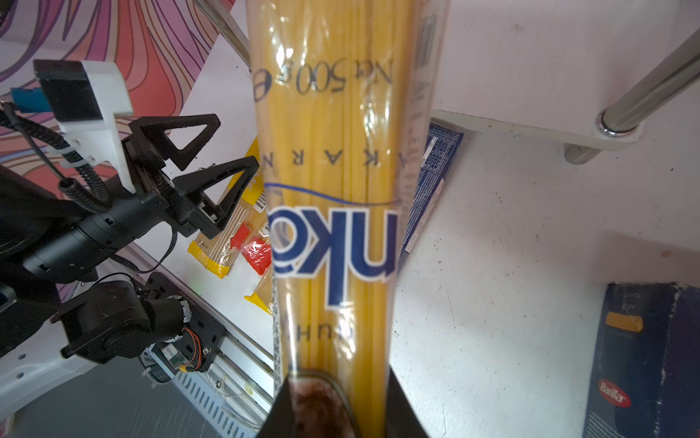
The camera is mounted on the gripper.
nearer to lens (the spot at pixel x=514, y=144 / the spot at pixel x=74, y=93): The spot at pixel x=74, y=93.
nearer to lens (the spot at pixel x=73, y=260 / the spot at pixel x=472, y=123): The spot at pixel x=73, y=260.
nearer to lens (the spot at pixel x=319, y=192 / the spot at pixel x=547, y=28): The spot at pixel x=319, y=192.
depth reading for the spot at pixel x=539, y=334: 272 millimeters.
